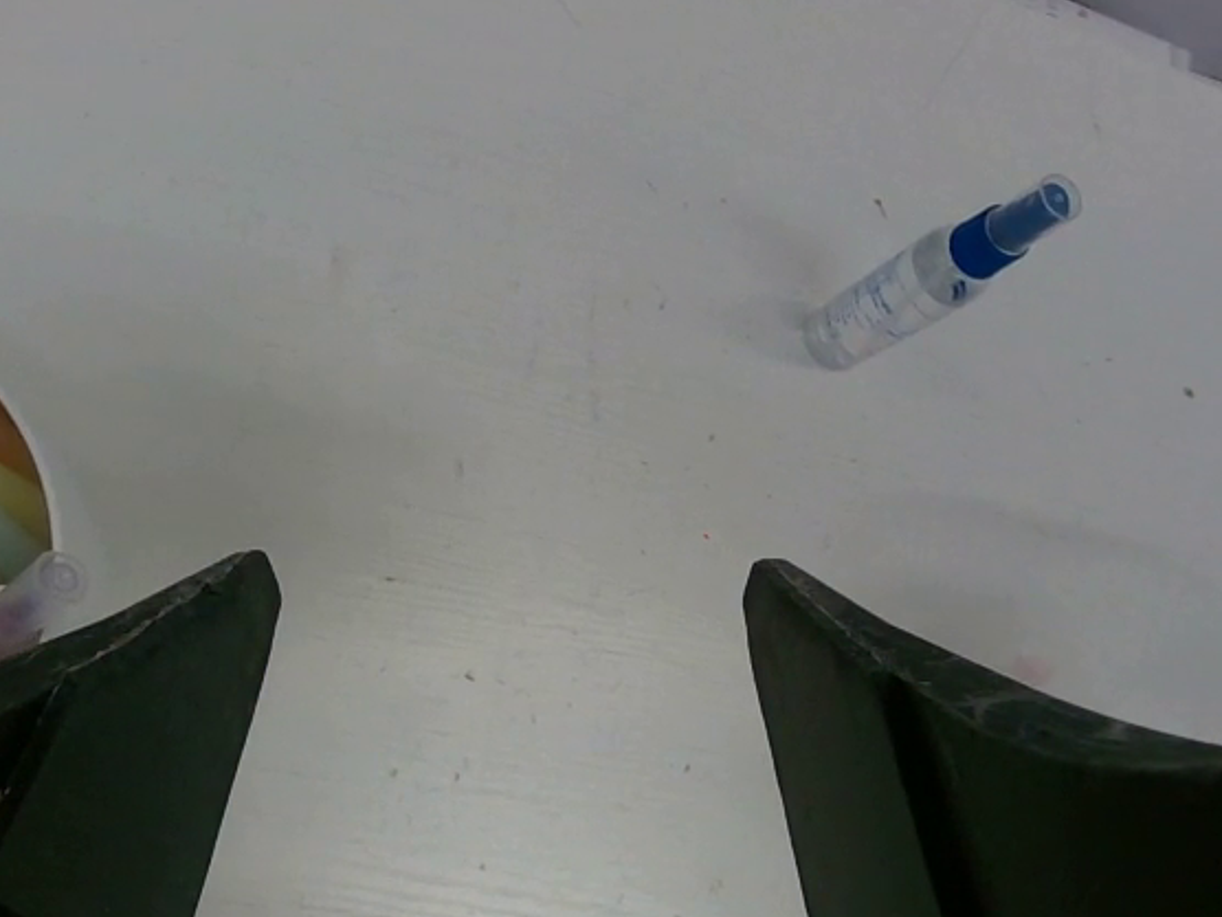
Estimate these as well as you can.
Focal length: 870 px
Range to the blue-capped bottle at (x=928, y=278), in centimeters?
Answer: Close to 32.9 cm.
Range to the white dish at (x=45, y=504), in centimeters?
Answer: Close to 21.4 cm.
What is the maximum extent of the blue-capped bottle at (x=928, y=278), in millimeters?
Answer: My estimate is 129 mm.
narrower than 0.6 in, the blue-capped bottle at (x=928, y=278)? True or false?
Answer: false
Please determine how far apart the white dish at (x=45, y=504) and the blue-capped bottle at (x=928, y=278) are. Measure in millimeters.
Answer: approx 308 mm
